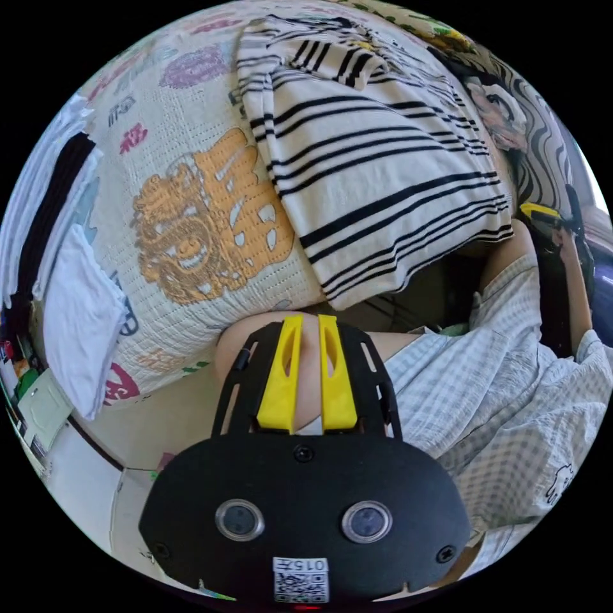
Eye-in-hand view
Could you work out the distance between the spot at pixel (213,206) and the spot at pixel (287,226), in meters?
Estimated: 0.072 meters.
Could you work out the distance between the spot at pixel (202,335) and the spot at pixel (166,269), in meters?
Estimated: 0.084 meters.
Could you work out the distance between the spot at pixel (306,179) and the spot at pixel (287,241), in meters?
Estimated: 0.063 meters.
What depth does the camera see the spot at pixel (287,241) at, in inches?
It's roughly 6.2 inches from the lens.
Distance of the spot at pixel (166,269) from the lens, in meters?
Somewhere near 0.137 meters.
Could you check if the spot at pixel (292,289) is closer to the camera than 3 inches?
nope
